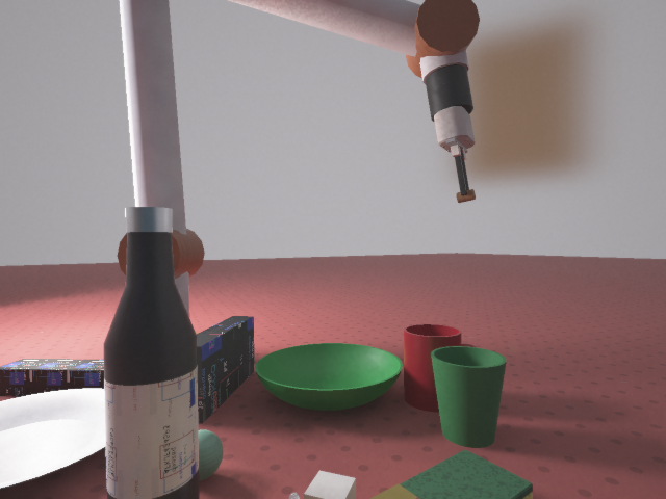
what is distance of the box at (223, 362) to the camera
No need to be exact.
49cm.
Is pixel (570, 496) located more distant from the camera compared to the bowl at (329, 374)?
Nope.
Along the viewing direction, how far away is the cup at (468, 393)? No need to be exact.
37cm.
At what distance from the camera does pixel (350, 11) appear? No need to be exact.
66cm.
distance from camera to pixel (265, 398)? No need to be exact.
50cm.
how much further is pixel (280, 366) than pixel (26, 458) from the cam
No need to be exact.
19cm.
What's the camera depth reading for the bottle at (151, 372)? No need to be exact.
25cm.
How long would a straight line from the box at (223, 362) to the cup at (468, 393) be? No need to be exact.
30cm.
